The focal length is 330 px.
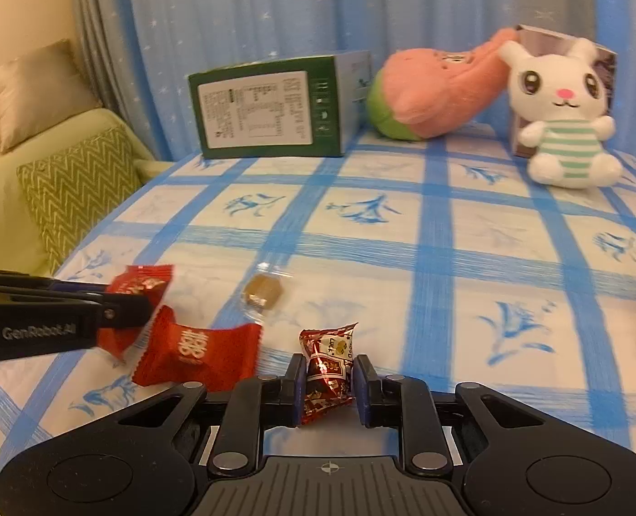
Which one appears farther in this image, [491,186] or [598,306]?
[491,186]

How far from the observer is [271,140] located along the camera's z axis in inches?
16.35

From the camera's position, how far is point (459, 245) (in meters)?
0.248

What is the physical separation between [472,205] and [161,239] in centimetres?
29.3

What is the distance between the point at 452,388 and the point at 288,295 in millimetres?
120

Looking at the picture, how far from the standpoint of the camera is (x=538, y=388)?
0.147 meters

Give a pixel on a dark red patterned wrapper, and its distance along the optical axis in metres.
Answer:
(328, 367), 0.135 metres

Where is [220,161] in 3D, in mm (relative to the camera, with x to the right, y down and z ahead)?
(-133, -133, 443)

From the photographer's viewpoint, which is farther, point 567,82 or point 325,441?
point 567,82

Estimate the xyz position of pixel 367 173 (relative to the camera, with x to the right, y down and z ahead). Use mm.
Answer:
(53, -92, 361)

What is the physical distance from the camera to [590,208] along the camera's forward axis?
10.93 inches

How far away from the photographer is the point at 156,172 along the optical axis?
1.048 metres

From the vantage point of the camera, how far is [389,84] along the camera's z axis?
40.3 cm

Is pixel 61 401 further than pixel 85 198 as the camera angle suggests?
No

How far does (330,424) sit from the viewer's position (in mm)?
150

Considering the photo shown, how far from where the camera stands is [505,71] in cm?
33.7

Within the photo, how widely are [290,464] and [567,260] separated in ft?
0.877

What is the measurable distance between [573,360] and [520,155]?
33.1 centimetres
